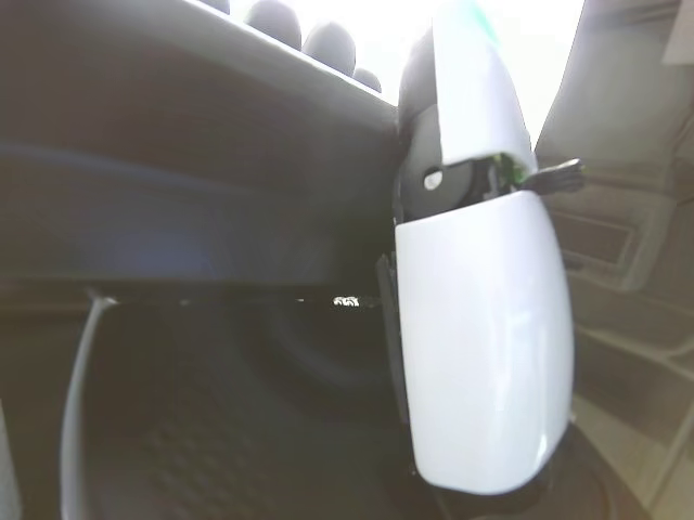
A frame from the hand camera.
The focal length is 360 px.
pixel [614, 213] distance from viewpoint:
1.79 m
range to pixel [591, 429]:
2.22 m
pixel [629, 295]-pixel [668, 96] closer to camera:
pixel [668, 96]
viewer distance to pixel [632, 276]:
1.83 m
point-to-point distance pixel [604, 168]–pixel [629, 295]:
0.69 m
pixel [633, 352] ↔ pixel [591, 429] distance:
0.58 m
